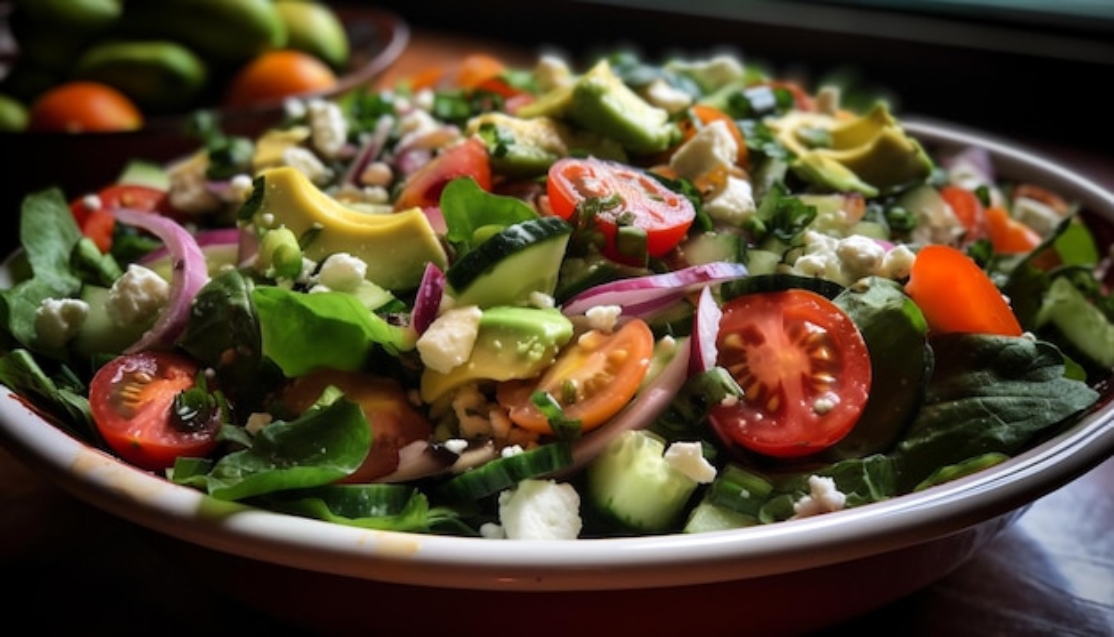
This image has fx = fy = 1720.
Prompt: Planning a pinch grasp on the sliced red onion @ 653,289: how wide is it?
Response: Edge to edge, the sliced red onion @ 653,289 spans 0.3 in.

Prompt: the halved cherry tomato @ 791,372, width
Response: The halved cherry tomato @ 791,372 is approximately 1.2 in in width.

